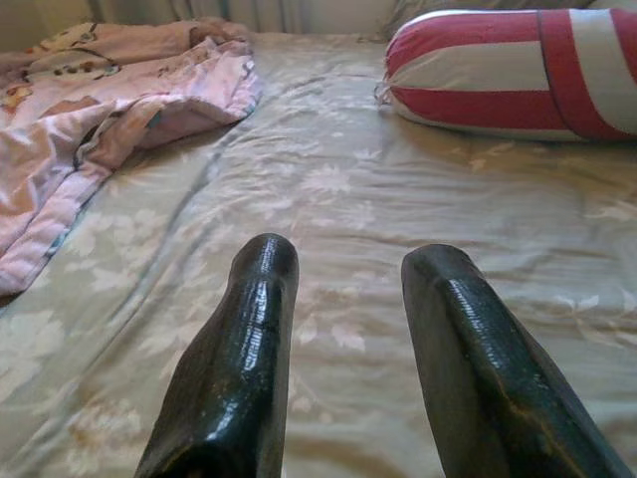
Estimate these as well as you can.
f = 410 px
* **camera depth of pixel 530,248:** 0.494 metres.
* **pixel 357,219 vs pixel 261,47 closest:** Pixel 357,219.
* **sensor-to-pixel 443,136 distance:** 0.736 metres.
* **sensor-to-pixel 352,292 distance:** 0.439 metres.
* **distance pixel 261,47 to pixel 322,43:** 0.195 metres.
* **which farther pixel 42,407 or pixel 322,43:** Pixel 322,43.
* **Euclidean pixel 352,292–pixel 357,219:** 0.139 metres.
